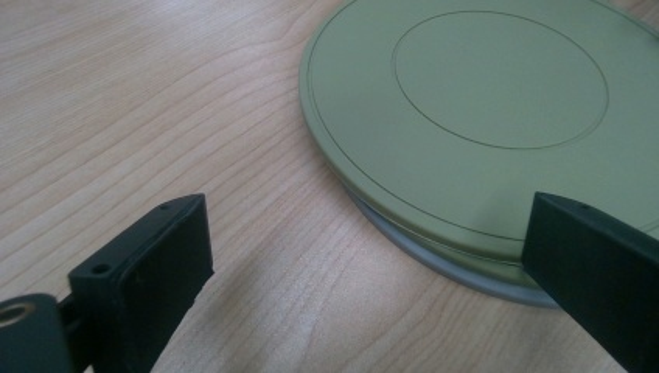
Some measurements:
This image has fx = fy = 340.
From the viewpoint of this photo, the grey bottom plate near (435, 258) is 4.3 inches away.
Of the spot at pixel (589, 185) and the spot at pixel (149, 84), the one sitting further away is the spot at pixel (149, 84).
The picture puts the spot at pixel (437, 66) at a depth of 5.3 inches.
